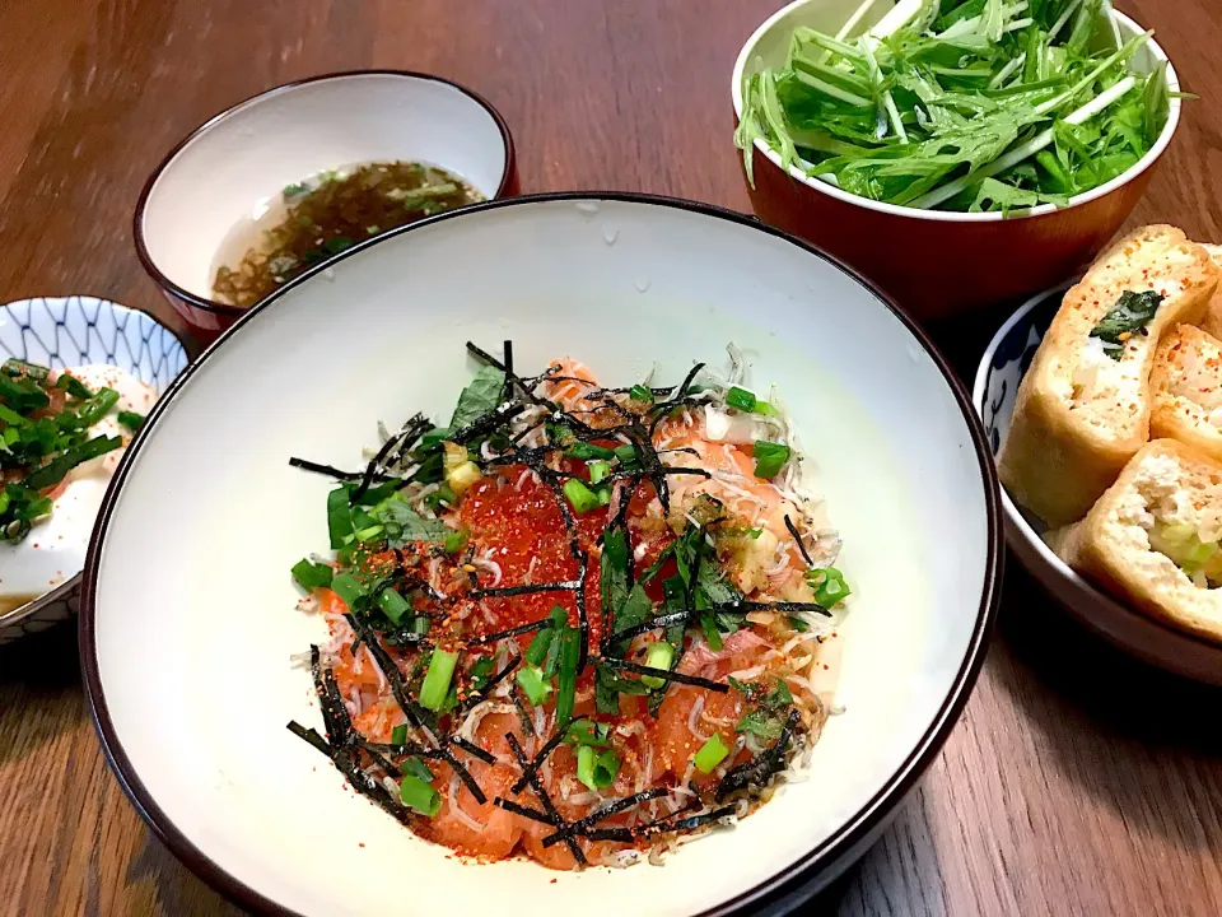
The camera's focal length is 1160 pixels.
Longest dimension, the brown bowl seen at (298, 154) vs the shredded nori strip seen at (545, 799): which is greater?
brown bowl

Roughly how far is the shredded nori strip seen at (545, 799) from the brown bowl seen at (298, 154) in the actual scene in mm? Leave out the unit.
240

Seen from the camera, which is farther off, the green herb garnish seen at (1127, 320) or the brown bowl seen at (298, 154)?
brown bowl

